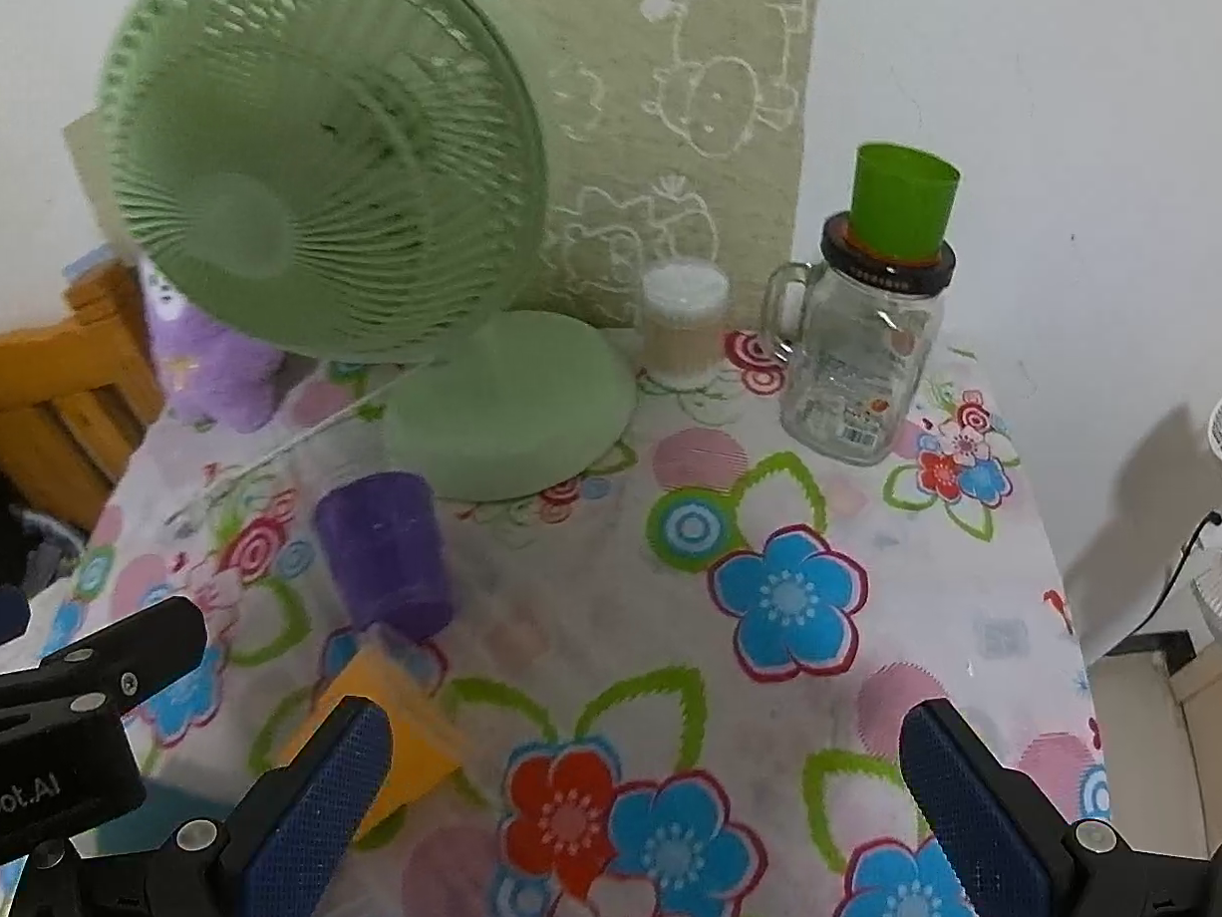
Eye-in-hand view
Would a 10 cm slot accommodate the small container widthwise? (Y/N)
Y
how far between the small container at (683,325) and the purple cup at (389,549)
approx. 22.3 cm
camera to the tablecloth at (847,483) distance pls
approx. 36.7 cm
How far does the purple cup lie from the point of view of this shot?
approx. 28.1 cm
